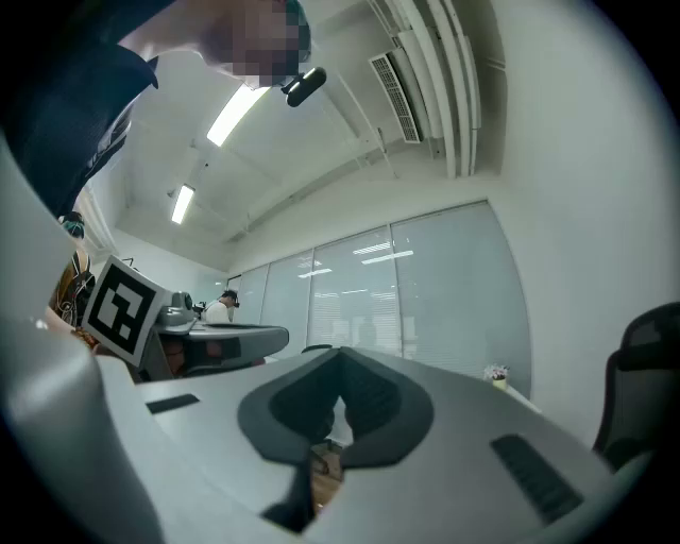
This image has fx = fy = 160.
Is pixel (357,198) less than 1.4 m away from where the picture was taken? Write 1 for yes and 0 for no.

0

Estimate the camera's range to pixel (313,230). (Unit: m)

about 2.369 m

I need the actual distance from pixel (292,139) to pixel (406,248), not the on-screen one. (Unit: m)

about 2.055 m

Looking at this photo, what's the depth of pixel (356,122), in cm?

about 158.2 cm

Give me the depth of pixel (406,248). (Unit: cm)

about 155.6 cm

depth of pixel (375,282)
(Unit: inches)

about 63.3 in

